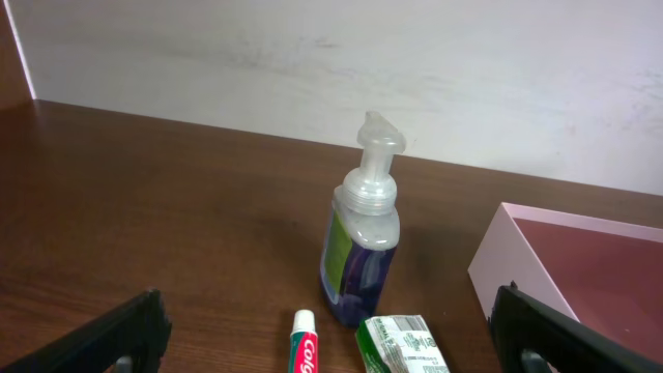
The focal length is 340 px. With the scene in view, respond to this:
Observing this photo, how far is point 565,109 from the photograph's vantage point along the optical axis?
0.577 meters

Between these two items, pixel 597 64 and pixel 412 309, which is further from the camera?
pixel 597 64

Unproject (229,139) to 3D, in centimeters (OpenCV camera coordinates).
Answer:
(-18.1, -8.4, 58.8)

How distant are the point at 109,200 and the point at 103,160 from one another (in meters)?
0.110

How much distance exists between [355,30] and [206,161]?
31.0 centimetres

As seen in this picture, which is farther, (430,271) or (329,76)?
(329,76)

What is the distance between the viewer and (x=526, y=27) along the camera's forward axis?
51.8 centimetres

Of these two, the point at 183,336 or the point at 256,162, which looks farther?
the point at 256,162

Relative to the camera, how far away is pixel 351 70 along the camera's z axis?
56.3 centimetres

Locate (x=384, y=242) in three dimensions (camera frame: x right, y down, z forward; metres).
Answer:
(0.037, 0.040, 0.241)

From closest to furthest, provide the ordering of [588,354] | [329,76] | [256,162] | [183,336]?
[588,354] < [183,336] < [256,162] < [329,76]

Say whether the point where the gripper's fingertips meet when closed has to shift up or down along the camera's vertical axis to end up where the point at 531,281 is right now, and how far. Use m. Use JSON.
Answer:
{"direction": "down", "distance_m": 0.038}

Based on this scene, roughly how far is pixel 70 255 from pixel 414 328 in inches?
12.49

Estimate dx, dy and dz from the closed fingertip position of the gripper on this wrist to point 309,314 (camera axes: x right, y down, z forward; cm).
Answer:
(-1.8, 6.9, 17.6)

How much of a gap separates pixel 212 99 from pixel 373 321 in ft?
1.626

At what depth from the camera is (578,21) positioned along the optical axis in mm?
510

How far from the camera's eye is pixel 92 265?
0.307 m

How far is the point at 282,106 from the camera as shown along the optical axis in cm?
60.0

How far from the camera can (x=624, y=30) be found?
1.683 ft

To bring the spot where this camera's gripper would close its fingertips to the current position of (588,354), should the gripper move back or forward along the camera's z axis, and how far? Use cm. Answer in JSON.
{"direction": "back", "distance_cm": 3.4}

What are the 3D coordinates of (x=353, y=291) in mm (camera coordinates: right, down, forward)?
(17, 83, 268)

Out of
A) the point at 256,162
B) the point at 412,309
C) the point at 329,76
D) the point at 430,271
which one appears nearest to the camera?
the point at 412,309

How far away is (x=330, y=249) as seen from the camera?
0.922 feet

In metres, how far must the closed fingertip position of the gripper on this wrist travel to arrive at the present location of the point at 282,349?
0.195

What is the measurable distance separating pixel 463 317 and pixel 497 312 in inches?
10.04

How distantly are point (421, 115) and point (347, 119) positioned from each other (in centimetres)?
13.0

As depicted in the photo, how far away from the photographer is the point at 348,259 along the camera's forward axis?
0.253 metres
